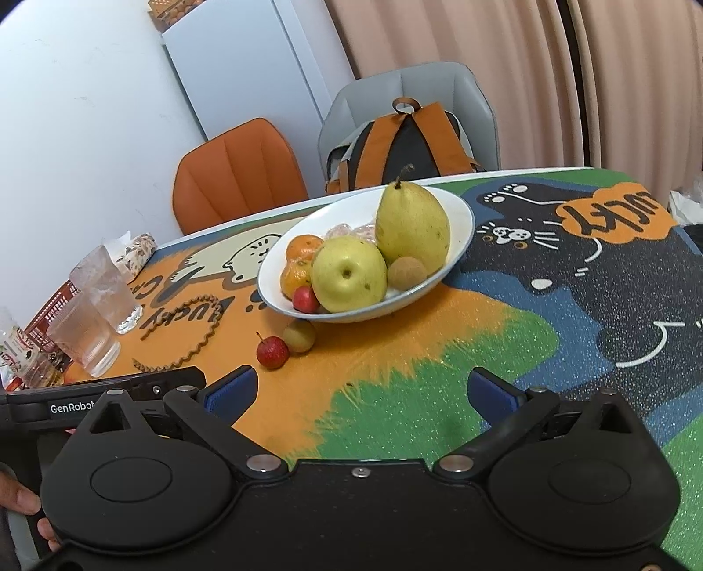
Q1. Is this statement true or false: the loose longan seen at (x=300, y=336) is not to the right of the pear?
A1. true

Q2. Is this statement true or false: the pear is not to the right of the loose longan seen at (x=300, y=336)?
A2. false

